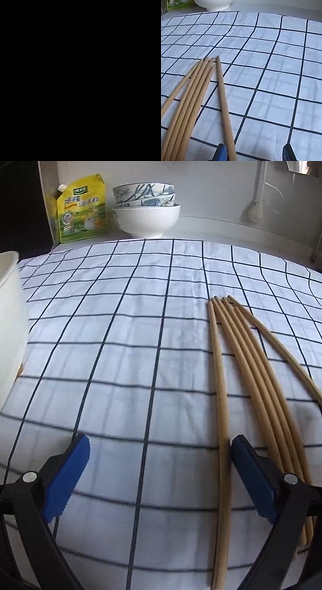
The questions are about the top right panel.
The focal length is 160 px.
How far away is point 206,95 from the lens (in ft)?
0.61

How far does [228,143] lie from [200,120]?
1.67 inches

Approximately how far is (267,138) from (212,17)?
0.30m

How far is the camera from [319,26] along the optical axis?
260 mm

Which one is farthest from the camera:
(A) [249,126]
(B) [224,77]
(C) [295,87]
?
(B) [224,77]

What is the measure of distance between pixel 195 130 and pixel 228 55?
129 mm

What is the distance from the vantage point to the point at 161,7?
50.2 centimetres

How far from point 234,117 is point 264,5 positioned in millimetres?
387

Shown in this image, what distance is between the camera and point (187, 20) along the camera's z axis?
0.36 m

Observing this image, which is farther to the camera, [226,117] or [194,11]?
[194,11]

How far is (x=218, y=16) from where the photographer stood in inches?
13.41

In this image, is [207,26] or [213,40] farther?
[207,26]

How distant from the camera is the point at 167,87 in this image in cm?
20.7

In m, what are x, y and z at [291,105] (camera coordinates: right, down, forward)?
(0.053, 0.026, 0.166)

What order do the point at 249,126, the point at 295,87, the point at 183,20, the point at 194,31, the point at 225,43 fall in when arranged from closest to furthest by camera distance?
the point at 249,126
the point at 295,87
the point at 225,43
the point at 194,31
the point at 183,20

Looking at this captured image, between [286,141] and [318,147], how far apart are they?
31 mm

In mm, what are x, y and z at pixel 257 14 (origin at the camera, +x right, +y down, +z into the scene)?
(29, -133, 308)

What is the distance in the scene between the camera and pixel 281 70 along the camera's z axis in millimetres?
210

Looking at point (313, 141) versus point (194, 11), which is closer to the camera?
point (313, 141)

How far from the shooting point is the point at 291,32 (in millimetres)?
278

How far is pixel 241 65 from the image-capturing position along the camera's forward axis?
0.22 metres

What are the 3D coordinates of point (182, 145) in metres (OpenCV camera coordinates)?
(-0.057, 0.059, 0.139)

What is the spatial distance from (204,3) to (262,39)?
23.0 centimetres
